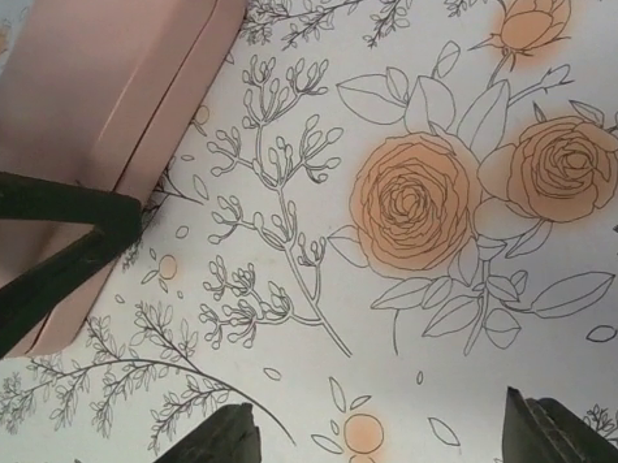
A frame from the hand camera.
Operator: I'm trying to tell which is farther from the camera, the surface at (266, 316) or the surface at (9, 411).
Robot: surface at (9, 411)
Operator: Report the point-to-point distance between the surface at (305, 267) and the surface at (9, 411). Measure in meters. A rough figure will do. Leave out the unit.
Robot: 0.16
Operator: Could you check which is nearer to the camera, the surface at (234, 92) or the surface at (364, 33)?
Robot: surface at (364, 33)
